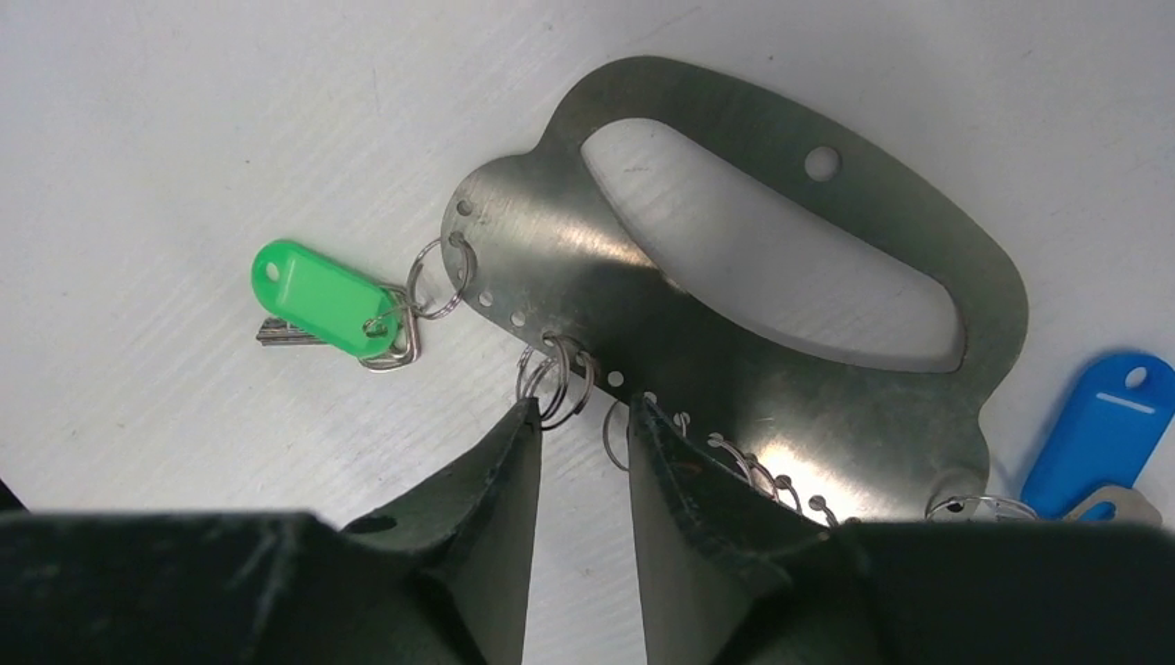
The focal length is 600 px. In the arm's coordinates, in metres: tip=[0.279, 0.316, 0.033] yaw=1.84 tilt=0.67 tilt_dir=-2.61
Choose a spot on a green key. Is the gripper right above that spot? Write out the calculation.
Green key: pixel (312, 291)
Going straight down, the gripper lands at: (595, 390)
Offset right in the picture ~ -0.080 m
Offset up in the picture ~ 0.025 m
Picture right, in the arm's axes = (cos(yaw), sin(yaw)) = (cos(1.84), sin(1.84)) = (-0.266, 0.964)
Picture up, in the arm's axes = (-sin(yaw), cos(yaw)) = (-0.964, -0.266)
Move = offset right * picture right + offset up * picture up = -0.080 * (-0.266, 0.964) + 0.025 * (-0.964, -0.266) = (-0.003, -0.084) m
Target = tip + move = (0.279, 0.316) + (-0.003, -0.084) = (0.276, 0.232) m
Distance to move = sqrt((-0.003)**2 + (-0.084)**2) = 0.084 m
Lined up (within 0.02 m)? 0.084 >= 0.02, so no
